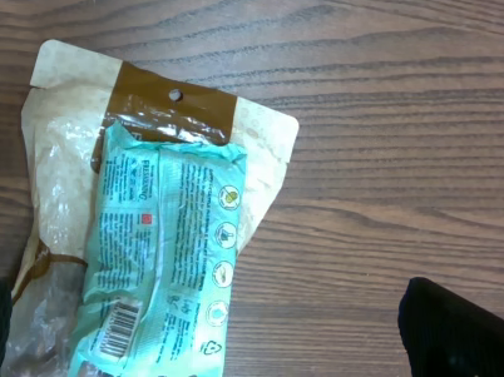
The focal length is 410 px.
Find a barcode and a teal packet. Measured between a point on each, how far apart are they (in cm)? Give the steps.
Barcode: pixel (120, 322), depth ≈ 19.7 cm
Teal packet: pixel (149, 332), depth ≈ 19.8 cm
Difference in the image plane ≈ 1.5 cm
Depth difference = 19.8 - 19.7 = 0.1 cm
Straight-line distance = sqrt(difference in the image plane^2 + depth difference^2) = sqrt(1.5^2 + 0.1^2) = 1.5 cm
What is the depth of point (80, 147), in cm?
20.9
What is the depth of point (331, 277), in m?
0.27
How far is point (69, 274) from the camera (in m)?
0.20
